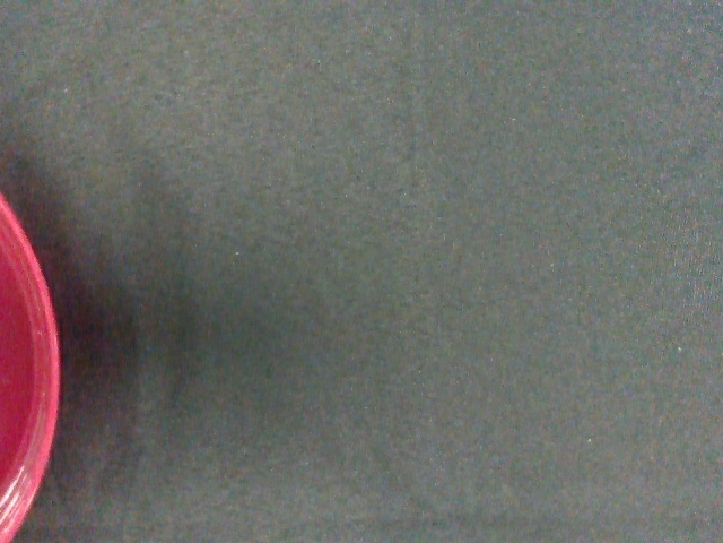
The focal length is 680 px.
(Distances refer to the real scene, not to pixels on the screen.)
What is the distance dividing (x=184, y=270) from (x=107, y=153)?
4.7cm

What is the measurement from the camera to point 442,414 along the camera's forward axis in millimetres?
229

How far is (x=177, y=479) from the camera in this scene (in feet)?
0.757

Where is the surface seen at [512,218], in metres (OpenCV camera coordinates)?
(0.050, -0.018, 0.229)

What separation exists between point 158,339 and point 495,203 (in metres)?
0.121

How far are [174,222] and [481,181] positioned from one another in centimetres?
10.4

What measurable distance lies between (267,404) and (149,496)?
49mm

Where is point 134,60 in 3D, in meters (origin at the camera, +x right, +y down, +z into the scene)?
(-0.076, -0.071, 0.231)

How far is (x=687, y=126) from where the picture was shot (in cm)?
22.8

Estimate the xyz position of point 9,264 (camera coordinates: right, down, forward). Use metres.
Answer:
(-0.114, -0.003, 0.223)

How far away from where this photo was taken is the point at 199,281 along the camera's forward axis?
9.07 inches

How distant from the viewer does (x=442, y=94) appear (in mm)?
229

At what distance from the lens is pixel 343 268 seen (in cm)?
23.0

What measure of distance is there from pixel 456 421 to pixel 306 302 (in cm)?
6.4

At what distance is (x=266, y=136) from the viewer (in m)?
0.230

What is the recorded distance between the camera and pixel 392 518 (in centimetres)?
23.0

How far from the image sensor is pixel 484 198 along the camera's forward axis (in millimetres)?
229
